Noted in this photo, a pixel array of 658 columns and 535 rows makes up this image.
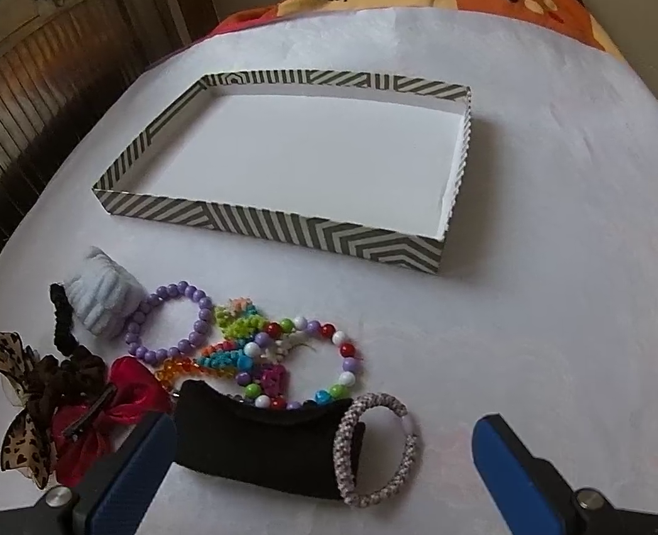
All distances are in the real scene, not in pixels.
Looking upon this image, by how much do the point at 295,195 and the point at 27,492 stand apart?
33.1 centimetres

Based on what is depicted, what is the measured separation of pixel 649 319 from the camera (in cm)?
21.7

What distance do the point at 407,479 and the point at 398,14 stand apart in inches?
20.42

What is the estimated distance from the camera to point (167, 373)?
233 mm

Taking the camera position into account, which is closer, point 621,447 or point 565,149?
point 621,447

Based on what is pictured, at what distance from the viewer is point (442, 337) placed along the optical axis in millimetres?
232

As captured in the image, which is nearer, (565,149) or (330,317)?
(330,317)

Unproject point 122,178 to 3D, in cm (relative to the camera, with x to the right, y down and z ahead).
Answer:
(-21.5, -9.9, 35.7)

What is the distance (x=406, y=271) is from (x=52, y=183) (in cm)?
46.7

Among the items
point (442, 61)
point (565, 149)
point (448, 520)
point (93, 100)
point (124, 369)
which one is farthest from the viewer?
point (93, 100)

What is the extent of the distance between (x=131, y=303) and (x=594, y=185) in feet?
1.358

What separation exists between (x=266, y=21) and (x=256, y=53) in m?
0.067

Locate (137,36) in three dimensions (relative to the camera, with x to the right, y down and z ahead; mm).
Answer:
(-388, -493, 626)

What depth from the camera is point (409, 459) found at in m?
0.187

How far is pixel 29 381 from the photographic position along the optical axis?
22.6 cm

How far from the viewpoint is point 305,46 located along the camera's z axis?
0.451 meters

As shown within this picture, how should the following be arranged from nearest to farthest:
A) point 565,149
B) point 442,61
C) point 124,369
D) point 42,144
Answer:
point 124,369, point 565,149, point 442,61, point 42,144

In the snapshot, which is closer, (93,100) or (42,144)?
(42,144)

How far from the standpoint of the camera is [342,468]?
16.5 cm

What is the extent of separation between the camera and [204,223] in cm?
30.5

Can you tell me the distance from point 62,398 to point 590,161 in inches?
20.25

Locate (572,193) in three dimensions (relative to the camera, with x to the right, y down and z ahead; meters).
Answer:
(0.222, -0.073, 0.298)

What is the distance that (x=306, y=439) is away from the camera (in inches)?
6.96
